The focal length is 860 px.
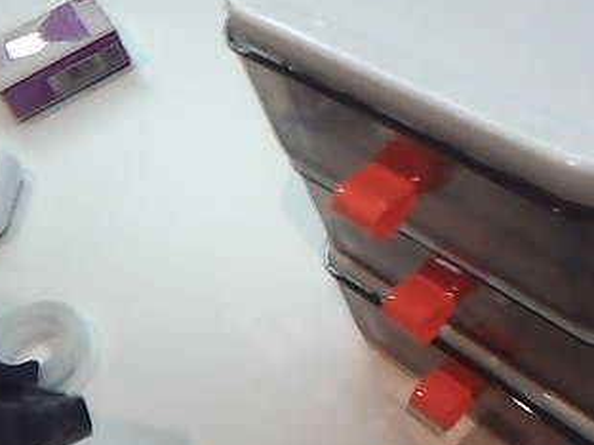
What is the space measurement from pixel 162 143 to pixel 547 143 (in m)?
0.32

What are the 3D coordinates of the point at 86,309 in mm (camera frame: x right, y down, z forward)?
(-95, 39, 393)

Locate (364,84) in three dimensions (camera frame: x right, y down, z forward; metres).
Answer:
(0.015, -0.032, 0.199)

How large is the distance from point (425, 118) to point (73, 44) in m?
0.35

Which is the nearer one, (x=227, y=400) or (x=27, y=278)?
(x=227, y=400)

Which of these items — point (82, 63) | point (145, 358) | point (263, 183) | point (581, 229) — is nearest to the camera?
point (581, 229)

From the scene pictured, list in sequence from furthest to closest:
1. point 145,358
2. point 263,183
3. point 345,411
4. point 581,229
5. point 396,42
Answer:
1. point 263,183
2. point 145,358
3. point 345,411
4. point 396,42
5. point 581,229

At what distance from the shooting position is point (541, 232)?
0.18 meters

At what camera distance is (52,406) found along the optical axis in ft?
0.67

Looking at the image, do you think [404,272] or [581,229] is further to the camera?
[404,272]

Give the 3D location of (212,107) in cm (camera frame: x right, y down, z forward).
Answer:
(-4.5, -6.1, 46.4)

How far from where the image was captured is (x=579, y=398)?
0.23m

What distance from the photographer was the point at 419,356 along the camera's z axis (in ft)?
0.99

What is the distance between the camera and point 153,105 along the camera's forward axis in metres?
0.48

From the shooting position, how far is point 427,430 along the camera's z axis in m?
0.31

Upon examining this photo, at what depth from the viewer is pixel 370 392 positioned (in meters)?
0.32

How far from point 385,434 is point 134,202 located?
0.617ft

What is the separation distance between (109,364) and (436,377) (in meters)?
0.15

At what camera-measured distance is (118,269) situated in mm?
405

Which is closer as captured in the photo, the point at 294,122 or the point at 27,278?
the point at 294,122

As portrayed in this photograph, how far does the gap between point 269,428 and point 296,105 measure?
5.62 inches

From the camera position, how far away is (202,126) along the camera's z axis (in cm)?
45.6

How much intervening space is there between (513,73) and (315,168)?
88mm
